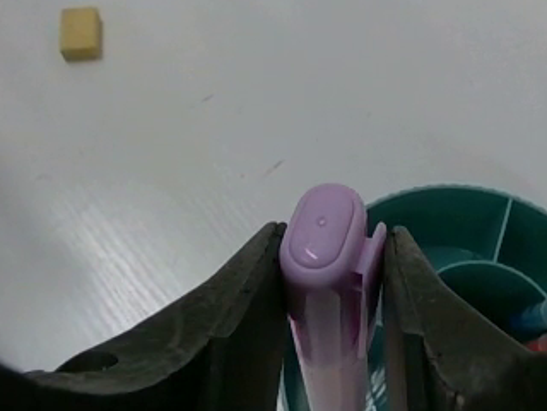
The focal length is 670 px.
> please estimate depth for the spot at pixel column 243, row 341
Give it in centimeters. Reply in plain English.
The z-distance from the camera to the spot at pixel column 243, row 341 is 9.8 centimetres.
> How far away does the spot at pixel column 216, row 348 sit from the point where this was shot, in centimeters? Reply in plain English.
Seen from the camera, the spot at pixel column 216, row 348 lies at a depth of 8.5 centimetres.
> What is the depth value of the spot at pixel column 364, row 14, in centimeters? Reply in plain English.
The depth of the spot at pixel column 364, row 14 is 44.7 centimetres.
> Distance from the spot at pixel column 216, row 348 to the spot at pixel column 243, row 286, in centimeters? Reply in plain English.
The distance separating the spot at pixel column 243, row 286 and the spot at pixel column 216, row 348 is roughly 2.4 centimetres.
